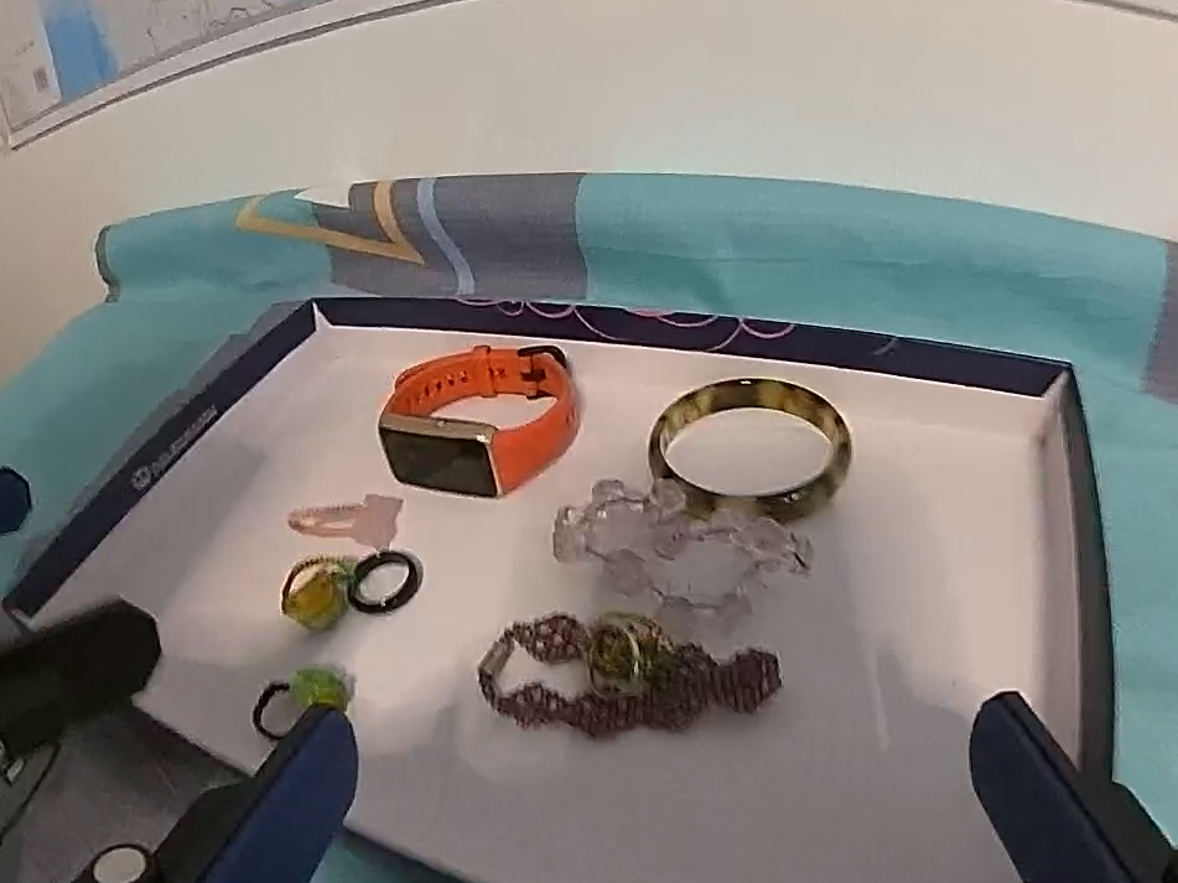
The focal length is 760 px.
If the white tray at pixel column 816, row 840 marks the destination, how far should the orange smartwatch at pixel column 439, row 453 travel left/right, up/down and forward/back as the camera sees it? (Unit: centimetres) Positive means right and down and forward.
[+10.0, +8.5, -8.0]

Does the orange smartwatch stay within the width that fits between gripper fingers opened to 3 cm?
no

